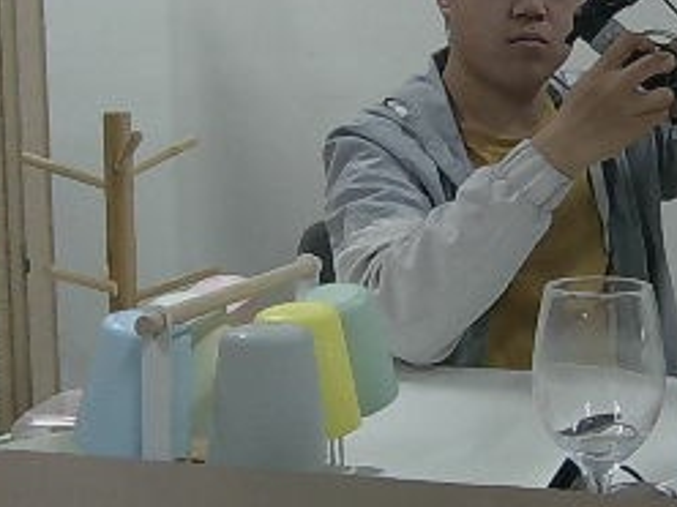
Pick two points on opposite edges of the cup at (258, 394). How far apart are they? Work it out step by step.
Real size ≈ 6.2 cm
Edge pixels: (213, 391), (316, 399)
Size in the image = √((316 − 213)² + (399 − 391)²) = 103 px
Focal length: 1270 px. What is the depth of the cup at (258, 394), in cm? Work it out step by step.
Distance from the camera = focal length × real size / size in the image = 1270 × 6.2 / 103 = 76.4 cm
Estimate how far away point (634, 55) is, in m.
1.219
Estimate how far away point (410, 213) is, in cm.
136.5
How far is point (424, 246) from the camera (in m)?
1.249
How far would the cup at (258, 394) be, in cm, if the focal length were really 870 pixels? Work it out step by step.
Distance from the camera = focal length × real size / size in the image = 870 × 6.2 / 103 = 52.4 cm
